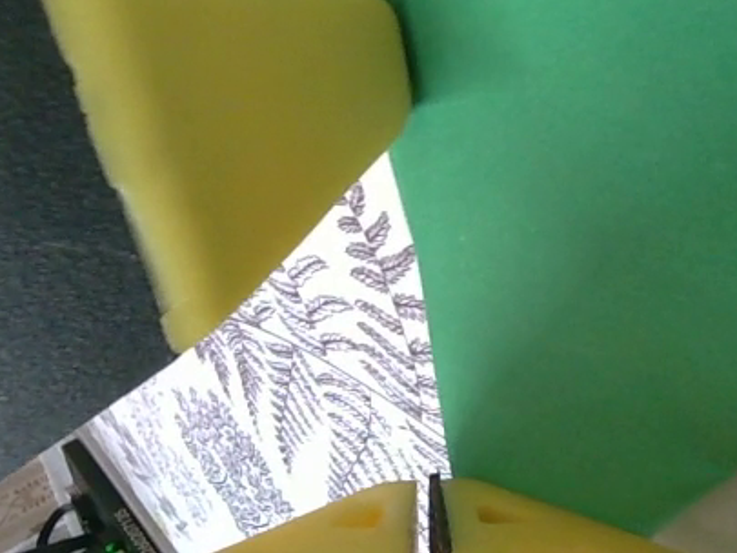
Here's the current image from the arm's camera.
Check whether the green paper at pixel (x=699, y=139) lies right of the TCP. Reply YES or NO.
YES
